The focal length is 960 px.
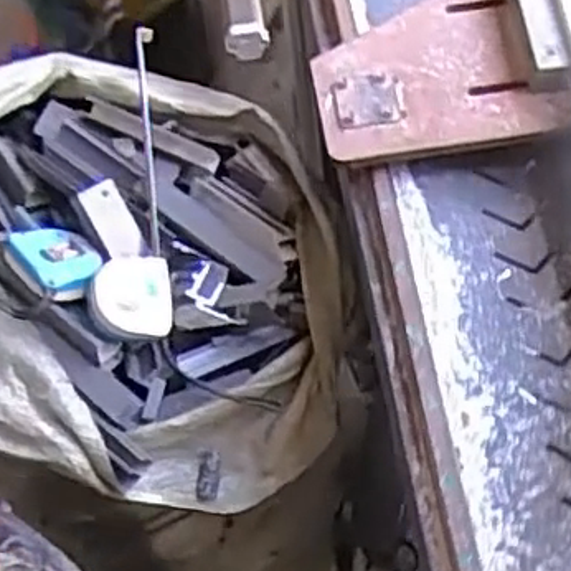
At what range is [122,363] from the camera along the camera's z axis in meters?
0.874

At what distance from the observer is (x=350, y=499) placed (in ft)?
4.465

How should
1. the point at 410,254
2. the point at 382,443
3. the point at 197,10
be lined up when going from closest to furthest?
1. the point at 410,254
2. the point at 382,443
3. the point at 197,10

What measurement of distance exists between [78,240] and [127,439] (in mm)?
179

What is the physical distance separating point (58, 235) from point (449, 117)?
353 millimetres

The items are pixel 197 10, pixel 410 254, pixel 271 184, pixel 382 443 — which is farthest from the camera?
pixel 197 10

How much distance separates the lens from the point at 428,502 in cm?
67.7

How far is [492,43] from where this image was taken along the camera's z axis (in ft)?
2.792

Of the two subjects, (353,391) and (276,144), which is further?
(353,391)

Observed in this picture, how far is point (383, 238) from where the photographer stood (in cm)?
79.6

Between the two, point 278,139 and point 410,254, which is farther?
point 278,139

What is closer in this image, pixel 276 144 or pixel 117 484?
pixel 117 484

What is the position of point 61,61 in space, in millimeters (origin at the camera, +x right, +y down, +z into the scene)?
(-208, -207, 994)

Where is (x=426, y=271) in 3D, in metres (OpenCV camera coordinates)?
(0.114, -0.011, 0.779)

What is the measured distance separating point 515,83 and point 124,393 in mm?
418

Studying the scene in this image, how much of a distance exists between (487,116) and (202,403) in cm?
34.5

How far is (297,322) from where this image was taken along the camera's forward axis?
89.0 cm

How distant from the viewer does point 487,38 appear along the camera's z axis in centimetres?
85.4

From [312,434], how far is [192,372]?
121 millimetres

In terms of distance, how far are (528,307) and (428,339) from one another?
91mm

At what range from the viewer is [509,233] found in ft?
2.584

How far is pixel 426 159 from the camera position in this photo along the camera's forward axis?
81.2 cm

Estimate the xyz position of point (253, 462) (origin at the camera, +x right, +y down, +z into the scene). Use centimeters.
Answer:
(-3.0, 16.5, 89.0)
